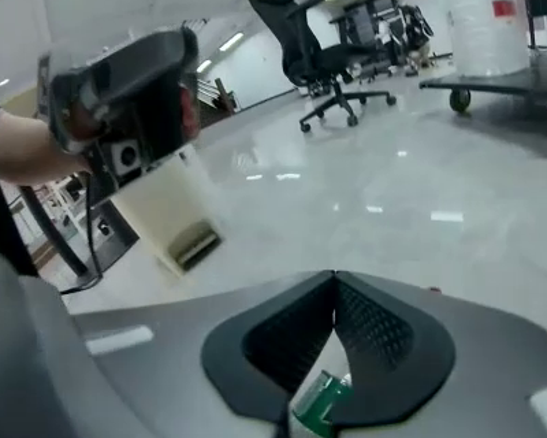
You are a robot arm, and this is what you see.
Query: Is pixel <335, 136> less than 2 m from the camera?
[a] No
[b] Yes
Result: b
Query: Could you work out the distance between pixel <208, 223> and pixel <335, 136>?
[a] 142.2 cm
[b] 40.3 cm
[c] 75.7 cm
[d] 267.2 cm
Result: c
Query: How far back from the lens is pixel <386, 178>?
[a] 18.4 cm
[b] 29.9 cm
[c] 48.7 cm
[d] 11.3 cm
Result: c
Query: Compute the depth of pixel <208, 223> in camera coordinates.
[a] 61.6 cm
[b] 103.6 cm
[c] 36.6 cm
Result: a
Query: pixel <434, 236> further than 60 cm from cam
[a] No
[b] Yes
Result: a
